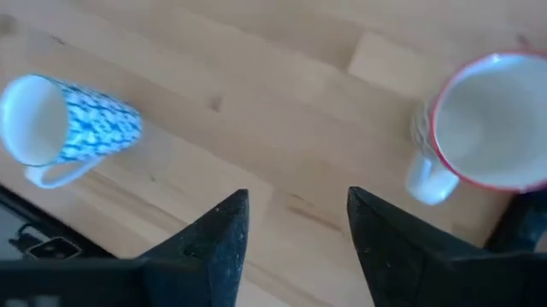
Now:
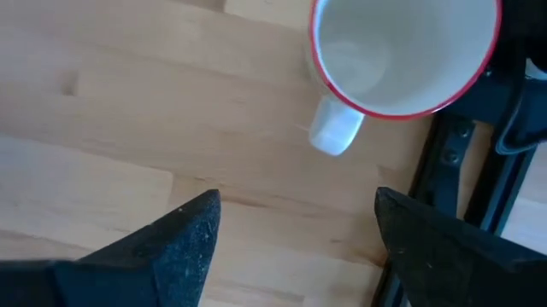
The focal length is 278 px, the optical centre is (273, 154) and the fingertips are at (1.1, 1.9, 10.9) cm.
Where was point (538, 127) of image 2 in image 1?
out of view
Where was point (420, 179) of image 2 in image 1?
[493, 240]
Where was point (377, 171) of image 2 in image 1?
[452, 226]
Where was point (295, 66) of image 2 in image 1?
[398, 126]
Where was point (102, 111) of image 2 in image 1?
[234, 127]
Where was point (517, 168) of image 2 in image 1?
out of view
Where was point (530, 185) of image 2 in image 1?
out of view
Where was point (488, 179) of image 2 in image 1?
out of view
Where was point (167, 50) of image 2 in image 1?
[295, 93]
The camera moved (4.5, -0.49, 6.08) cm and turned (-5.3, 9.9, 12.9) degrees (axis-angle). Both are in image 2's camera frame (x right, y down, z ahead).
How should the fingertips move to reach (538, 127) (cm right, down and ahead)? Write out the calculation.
Same point in image 1: out of view, so can't triangulate
Depth by eye ~ 19.8 cm
Right of the camera ~ 19.1 cm
Down from the camera ~ -1.9 cm
From the fingertips = (right, down, depth) - fingertips = (19.1, -1.9, 19.8) - (1.1, 1.9, 10.9) = (18.0, -3.8, 8.9) cm
Would the fingertips close on that exact spot? no
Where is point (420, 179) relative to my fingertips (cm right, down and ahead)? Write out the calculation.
Same point in image 1: (493, 240)
Lens distortion: small, but the shift is too small to rely on once the turn is undone
Depth by eye ~ 23.2 cm
Right of the camera = (x - centre x) * depth / focal length = (420 - 273) * 23.2 / 278 = 12.3 cm
Down from the camera = (y - centre y) * depth / focal length = (179 - 154) * 23.2 / 278 = 2.1 cm
From the fingertips = (right, down, depth) - fingertips = (12.3, 2.1, 23.2) - (1.1, 1.9, 10.9) = (11.2, 0.2, 12.3) cm
Would the fingertips close on that exact spot? no
